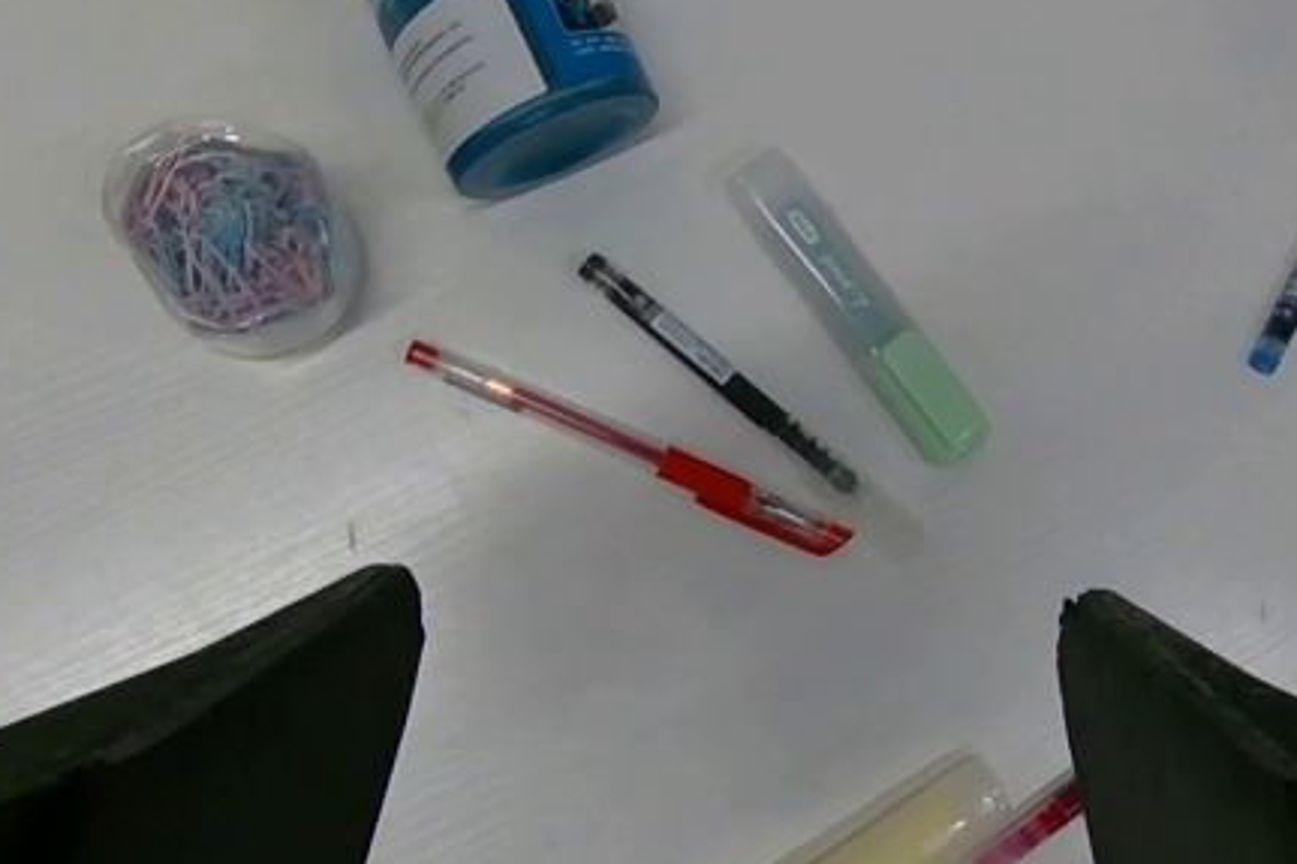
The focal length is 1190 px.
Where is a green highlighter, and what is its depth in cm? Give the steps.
Position in the image: (768, 191)
Edges: (749, 164), (968, 455)
Apparent size = √((968 - 749)² + (455 - 164)²) = 364 px
True size ≈ 11.7 cm
Distance = focal length · true size / apparent size = 1190 · 11.7 / 364 = 38.2 cm
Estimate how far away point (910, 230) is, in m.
0.397
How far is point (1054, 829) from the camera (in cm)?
39.3
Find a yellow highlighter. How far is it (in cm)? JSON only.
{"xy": [904, 850], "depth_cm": 37.9}
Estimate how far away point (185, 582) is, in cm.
34.5
